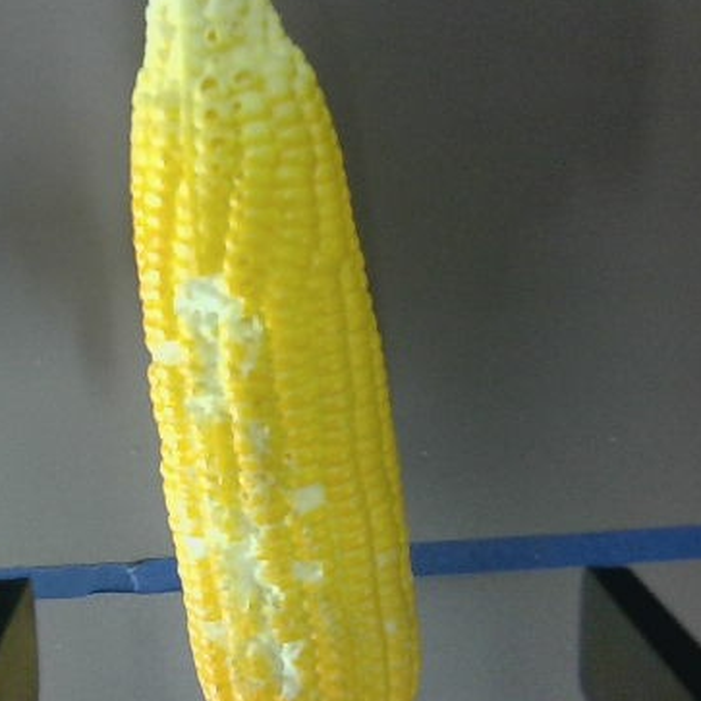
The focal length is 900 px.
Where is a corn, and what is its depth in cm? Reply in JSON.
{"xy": [267, 369], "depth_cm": 17.1}
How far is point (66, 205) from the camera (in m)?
0.209
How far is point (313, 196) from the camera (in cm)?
17.1
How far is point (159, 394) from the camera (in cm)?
18.5
